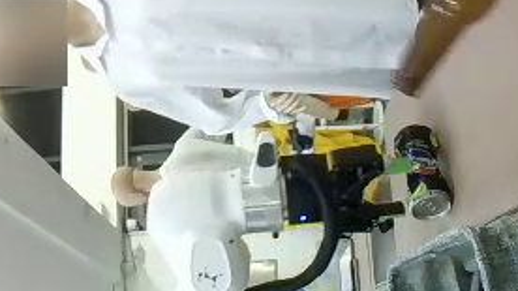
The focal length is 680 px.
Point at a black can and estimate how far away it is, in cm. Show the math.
Location: (432, 198)
Opposite edges: (413, 126), (434, 216)
Size in the image = √((434 − 413)² + (216 − 126)²) = 92 px
Actual size ≈ 12.5 cm
Distance = focal length × actual size ÷ size in the image = 680 × 12.5 ÷ 92 = 92.4 cm
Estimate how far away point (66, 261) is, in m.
4.439
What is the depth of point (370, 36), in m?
1.244
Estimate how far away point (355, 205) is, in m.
0.871
